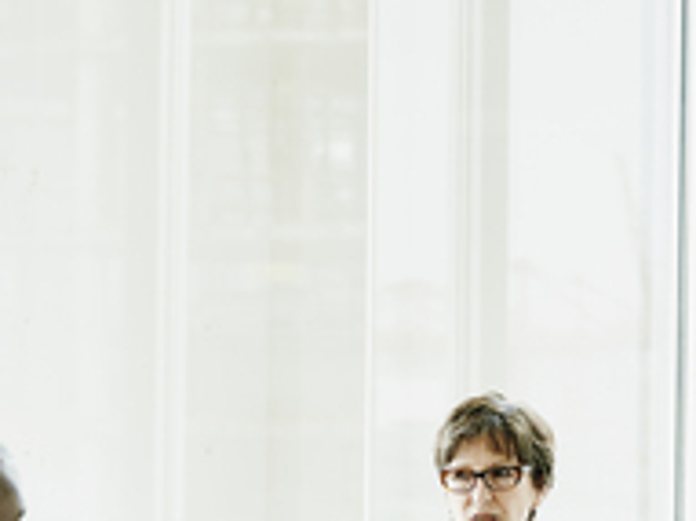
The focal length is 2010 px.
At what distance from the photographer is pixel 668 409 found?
192 inches

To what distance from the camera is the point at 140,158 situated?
16.0 ft

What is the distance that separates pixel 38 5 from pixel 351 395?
1.19 meters

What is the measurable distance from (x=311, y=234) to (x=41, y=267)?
0.66 meters

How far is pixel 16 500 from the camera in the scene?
110 inches

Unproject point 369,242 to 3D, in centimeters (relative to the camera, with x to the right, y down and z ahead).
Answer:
(6, -4, 495)

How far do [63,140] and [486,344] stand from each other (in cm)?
112

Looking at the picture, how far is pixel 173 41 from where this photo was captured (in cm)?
491

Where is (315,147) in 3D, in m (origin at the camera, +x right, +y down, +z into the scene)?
(-0.08, -0.28, 5.01)

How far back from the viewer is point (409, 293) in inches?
195

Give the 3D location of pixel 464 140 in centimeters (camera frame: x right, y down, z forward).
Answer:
(29, -30, 494)

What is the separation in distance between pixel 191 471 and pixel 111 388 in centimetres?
29

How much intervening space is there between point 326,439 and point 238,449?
0.21m

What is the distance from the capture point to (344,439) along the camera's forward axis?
4.96m

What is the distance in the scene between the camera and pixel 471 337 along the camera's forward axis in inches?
194

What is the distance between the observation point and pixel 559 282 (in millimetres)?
4885

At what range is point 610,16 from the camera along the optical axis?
488 cm

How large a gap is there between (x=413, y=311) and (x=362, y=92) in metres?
0.55
